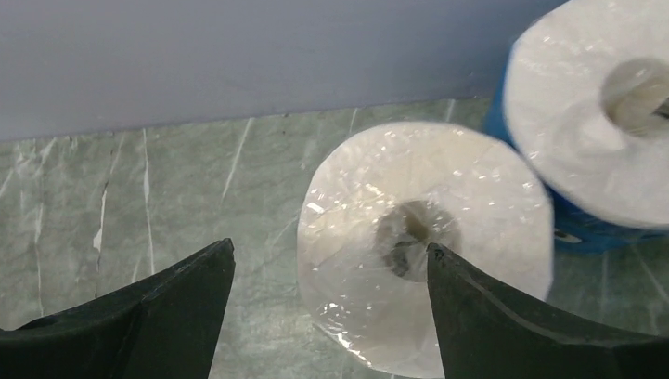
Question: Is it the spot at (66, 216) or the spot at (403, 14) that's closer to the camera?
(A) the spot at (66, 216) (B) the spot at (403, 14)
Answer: B

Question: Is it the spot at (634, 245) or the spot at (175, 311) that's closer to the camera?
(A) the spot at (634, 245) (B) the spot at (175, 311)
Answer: B

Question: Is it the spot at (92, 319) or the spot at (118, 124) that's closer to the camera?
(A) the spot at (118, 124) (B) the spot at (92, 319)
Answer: B

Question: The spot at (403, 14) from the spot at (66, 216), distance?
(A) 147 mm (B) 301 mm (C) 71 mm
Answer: B

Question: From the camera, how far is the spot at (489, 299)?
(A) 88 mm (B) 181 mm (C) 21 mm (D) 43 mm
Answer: A

